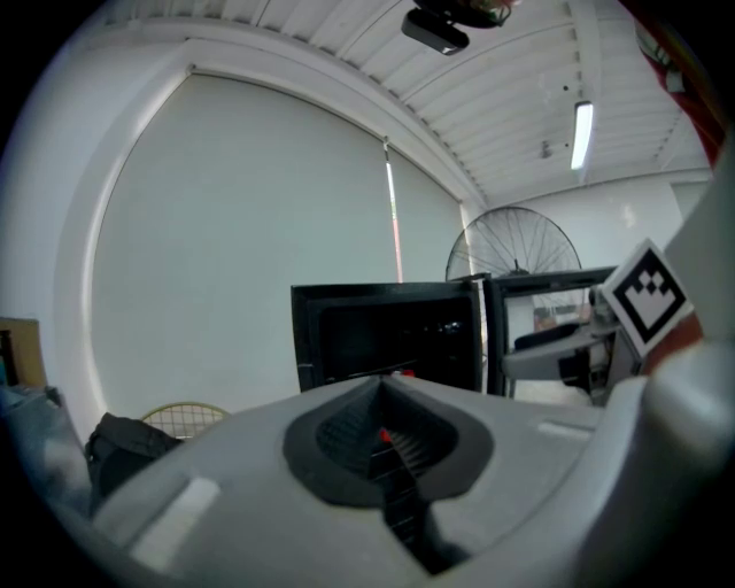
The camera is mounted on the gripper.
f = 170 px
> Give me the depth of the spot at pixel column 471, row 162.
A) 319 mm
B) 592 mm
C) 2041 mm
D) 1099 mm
C) 2041 mm
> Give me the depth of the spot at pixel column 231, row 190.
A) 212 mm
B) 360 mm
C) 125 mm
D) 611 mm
D) 611 mm
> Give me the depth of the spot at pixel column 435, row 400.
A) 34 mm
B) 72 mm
B) 72 mm
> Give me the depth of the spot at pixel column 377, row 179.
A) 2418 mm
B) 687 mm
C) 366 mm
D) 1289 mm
D) 1289 mm
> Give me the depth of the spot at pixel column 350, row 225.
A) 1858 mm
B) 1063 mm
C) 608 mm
B) 1063 mm
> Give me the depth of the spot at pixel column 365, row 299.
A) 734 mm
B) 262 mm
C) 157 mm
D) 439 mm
B) 262 mm
